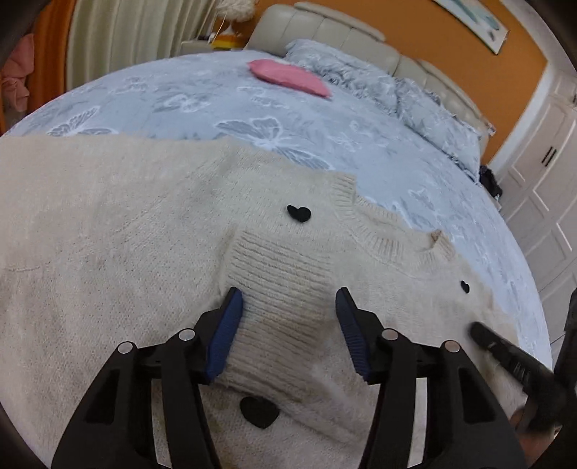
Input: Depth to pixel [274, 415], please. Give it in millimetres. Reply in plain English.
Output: The camera is separated from pixel [274, 415] by 83 millimetres.
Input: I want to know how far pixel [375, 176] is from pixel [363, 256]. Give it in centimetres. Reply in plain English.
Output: The Euclidean distance from pixel [375, 176] to pixel [363, 256] measures 17.8 centimetres.
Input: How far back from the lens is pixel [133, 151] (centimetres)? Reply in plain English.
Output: Seen from the camera, pixel [133, 151] lies at a depth of 16.2 centimetres.
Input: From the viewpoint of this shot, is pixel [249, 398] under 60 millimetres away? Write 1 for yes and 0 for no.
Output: 0
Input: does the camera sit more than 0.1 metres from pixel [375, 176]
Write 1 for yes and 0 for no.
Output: 1
